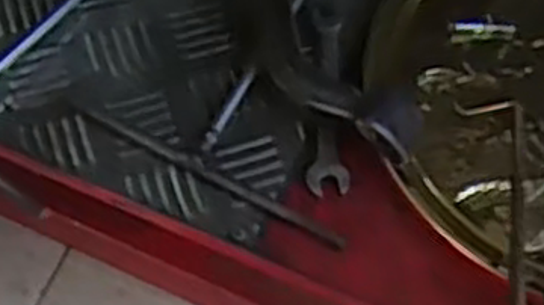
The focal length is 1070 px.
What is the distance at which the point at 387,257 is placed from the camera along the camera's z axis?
0.550 metres

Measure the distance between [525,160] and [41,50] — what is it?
278 millimetres

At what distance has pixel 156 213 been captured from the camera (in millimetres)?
567

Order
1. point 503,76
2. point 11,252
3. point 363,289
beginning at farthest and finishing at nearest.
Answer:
point 11,252, point 503,76, point 363,289

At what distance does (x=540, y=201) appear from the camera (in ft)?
1.854

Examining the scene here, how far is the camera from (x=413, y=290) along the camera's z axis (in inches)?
21.33

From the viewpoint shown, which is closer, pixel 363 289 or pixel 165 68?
pixel 363 289

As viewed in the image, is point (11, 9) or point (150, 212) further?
point (11, 9)

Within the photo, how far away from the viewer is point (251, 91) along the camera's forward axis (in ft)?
1.968

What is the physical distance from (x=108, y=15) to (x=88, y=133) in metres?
0.082

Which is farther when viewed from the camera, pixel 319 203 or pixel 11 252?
pixel 11 252

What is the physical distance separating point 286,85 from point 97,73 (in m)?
0.110

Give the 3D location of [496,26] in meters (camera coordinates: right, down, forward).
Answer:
(0.130, -0.073, 0.623)

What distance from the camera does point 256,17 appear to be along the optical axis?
1.954 ft

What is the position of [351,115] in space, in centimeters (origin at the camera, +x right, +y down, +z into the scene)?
(4.1, -1.9, 55.5)

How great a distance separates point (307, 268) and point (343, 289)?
0.83 inches

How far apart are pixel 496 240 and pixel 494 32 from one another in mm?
134

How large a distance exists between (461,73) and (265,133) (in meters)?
0.118

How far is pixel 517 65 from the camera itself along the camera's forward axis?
2.006ft

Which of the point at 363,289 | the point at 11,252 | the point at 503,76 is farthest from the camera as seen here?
the point at 11,252

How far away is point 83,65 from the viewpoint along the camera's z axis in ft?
1.997

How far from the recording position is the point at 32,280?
89.8cm

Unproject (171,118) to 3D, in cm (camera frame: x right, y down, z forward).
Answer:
(-5.5, -1.9, 58.8)
